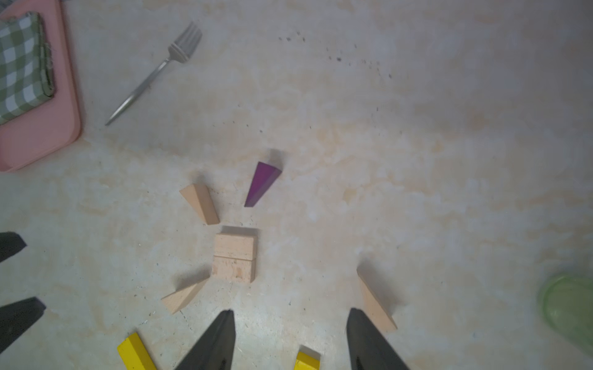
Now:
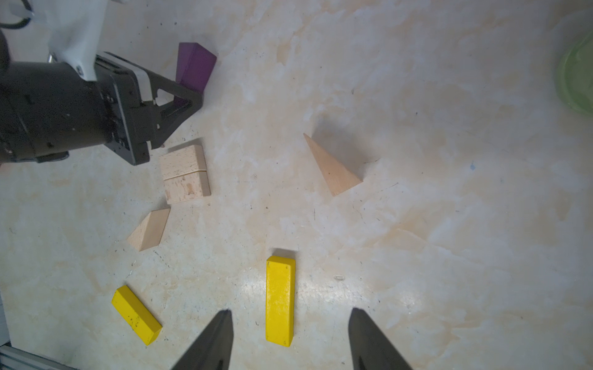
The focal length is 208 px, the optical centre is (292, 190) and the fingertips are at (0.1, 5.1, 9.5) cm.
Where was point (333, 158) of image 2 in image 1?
[370, 293]
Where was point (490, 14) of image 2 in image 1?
[503, 237]
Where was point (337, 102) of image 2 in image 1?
[384, 249]
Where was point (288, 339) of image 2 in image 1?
out of view
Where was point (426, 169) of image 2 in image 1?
[441, 325]
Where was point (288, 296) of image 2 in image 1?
out of view
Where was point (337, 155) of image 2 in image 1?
[374, 290]
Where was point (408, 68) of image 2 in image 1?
[442, 247]
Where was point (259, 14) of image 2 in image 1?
[336, 159]
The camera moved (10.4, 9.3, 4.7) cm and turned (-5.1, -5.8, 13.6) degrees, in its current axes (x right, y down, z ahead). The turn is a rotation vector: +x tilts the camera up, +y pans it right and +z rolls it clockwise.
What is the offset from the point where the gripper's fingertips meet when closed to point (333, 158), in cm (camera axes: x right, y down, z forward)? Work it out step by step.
Match in image 1: (370, 293)
Lens distortion: small, but non-square pixels can throw off triangulation
Estimated depth ≈ 17.6 cm
Right of the camera ≈ 3.4 cm
Down from the camera ≈ -2.5 cm
Offset = (right, down, depth) − fingertips = (3.4, -2.5, 17.6) − (0.1, 5.1, 9.5) = (3.3, -7.6, 8.1) cm
Would closing now pinch that exact spot? no
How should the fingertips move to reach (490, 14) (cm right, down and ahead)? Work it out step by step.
Match in image 1: (503, 237)
Lens distortion: small, but non-square pixels can throw off triangulation
Estimated depth ≈ 15.5 cm
Right of the camera ≈ 14.7 cm
Down from the camera ≈ -12.3 cm
Offset = (right, down, depth) − fingertips = (14.7, -12.3, 15.5) − (0.1, 5.1, 9.5) = (14.6, -17.4, 6.0) cm
Would closing now pinch that exact spot? no
